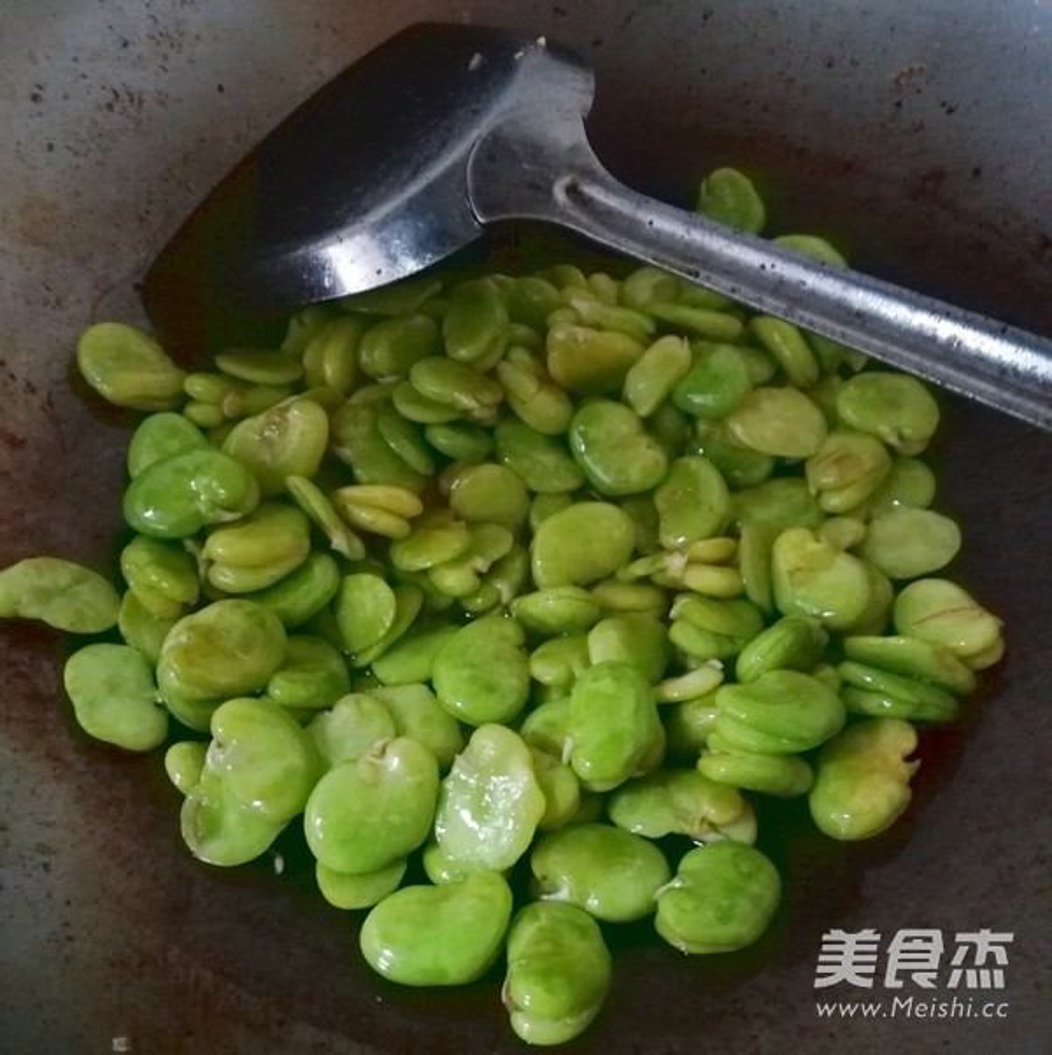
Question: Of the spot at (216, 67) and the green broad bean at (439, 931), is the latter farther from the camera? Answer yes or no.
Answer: No

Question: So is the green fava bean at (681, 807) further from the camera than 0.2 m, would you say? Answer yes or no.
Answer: Yes

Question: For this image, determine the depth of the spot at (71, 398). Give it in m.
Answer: ~0.329 m

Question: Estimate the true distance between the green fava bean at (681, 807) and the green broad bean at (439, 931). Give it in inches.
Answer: ~1.7 in

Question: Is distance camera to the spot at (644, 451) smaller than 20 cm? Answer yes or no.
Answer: No

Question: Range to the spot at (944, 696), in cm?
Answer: ~30.1 cm

